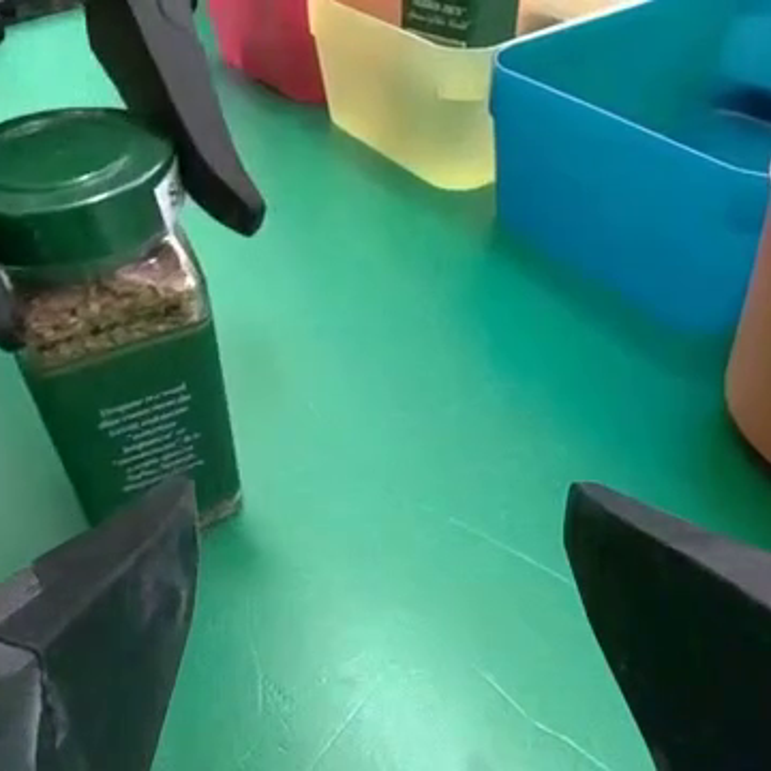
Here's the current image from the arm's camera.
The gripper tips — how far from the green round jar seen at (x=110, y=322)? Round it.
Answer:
7 centimeters.
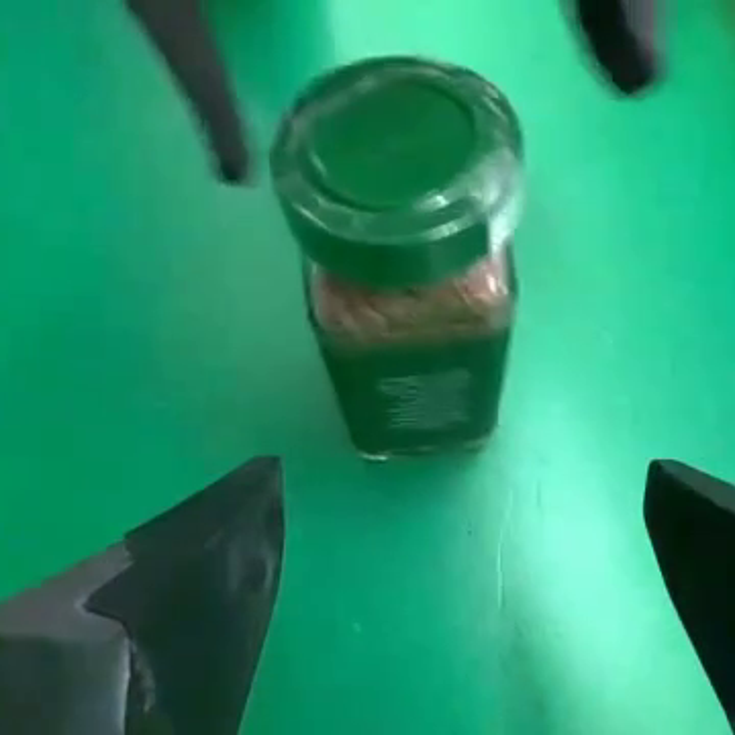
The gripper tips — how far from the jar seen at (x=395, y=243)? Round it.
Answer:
4 centimeters.
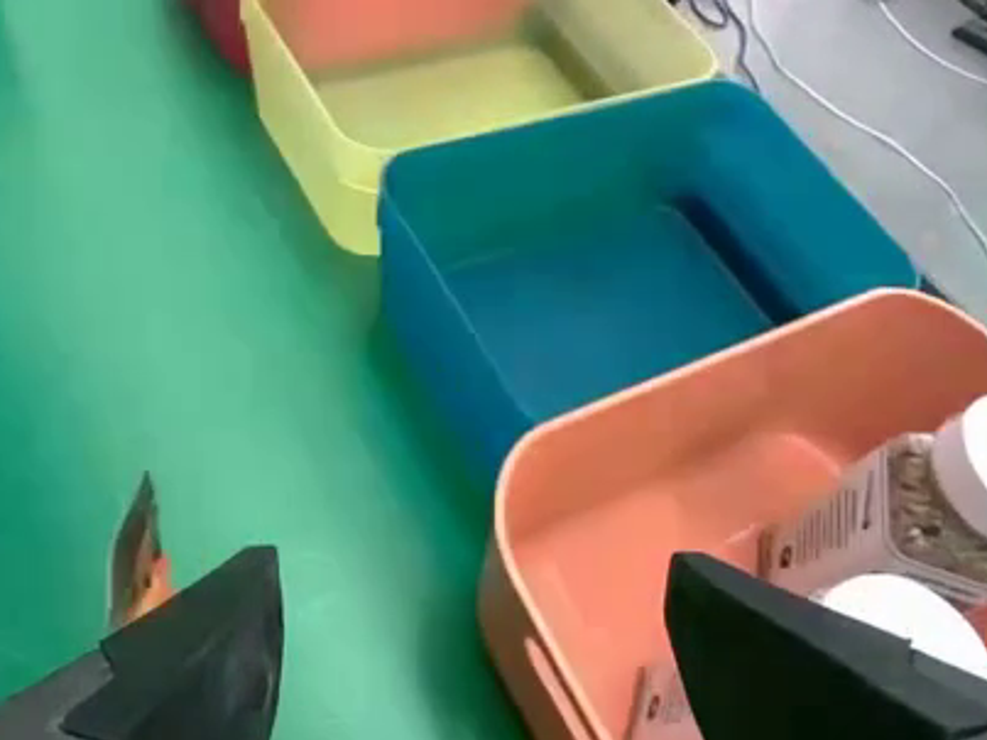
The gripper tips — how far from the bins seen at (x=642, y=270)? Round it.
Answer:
30 centimeters.
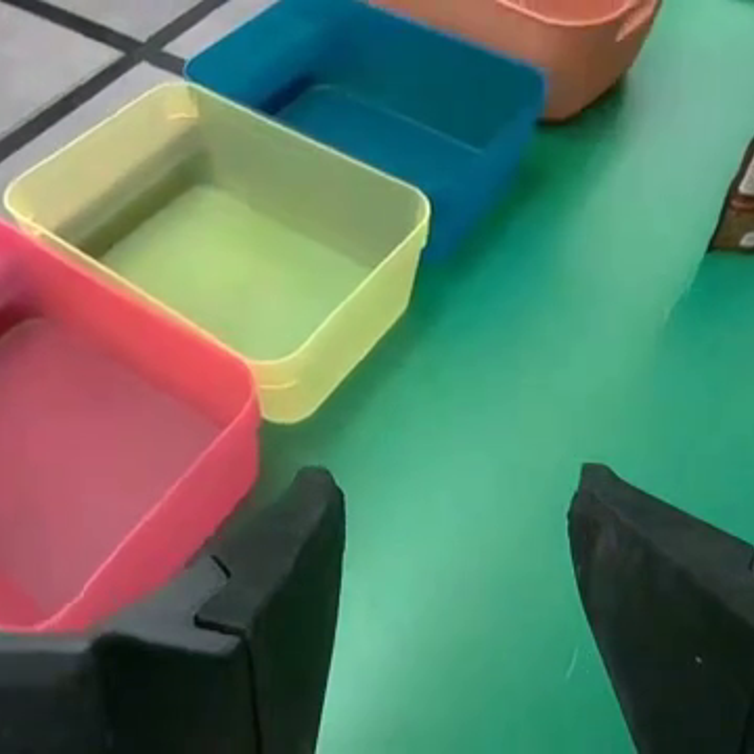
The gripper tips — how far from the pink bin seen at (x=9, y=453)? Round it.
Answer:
29 centimeters.
